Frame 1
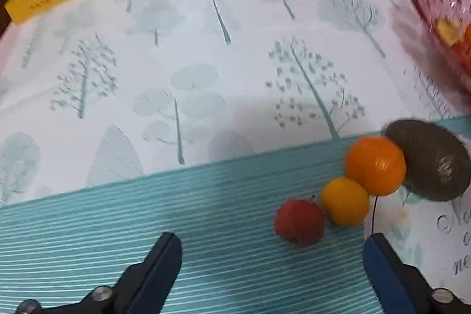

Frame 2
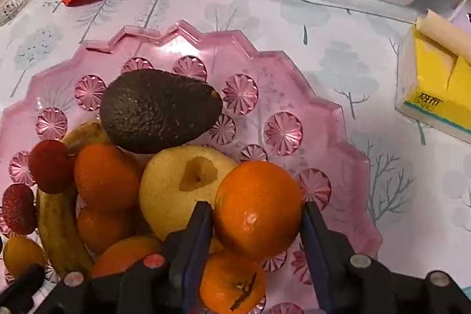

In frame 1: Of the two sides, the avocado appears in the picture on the right.
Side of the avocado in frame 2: left.
